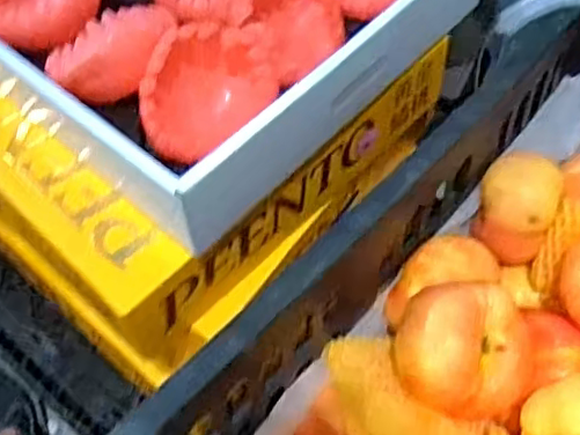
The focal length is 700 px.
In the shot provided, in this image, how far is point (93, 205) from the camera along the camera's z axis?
1.541 feet

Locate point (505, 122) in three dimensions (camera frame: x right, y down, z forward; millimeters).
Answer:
(140, -63, 456)

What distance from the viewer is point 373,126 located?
528 millimetres

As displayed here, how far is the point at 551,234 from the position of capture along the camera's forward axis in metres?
0.459

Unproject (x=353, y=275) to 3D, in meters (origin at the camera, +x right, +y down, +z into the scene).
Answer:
(0.039, 0.036, 0.443)

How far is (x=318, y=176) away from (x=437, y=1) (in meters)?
0.148

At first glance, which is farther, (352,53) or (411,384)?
(352,53)

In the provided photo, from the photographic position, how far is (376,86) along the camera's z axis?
489 millimetres

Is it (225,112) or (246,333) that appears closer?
(246,333)

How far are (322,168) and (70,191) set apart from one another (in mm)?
179

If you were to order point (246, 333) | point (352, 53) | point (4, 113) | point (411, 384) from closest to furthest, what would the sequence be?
point (246, 333)
point (411, 384)
point (352, 53)
point (4, 113)

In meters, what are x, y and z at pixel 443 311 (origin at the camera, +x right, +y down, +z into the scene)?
(0.084, 0.051, 0.389)

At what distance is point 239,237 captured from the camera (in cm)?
47.3

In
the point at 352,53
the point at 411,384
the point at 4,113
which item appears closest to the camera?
the point at 411,384

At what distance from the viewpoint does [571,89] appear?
0.543m

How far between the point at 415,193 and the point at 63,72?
0.231 metres

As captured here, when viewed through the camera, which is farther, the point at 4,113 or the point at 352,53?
the point at 4,113

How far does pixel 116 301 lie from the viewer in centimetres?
42.6

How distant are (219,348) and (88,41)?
0.711 feet

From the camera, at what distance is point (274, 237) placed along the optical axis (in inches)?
19.92

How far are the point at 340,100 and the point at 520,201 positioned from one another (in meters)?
0.132

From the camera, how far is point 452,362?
0.381m

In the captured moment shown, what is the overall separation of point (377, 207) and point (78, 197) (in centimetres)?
21.4
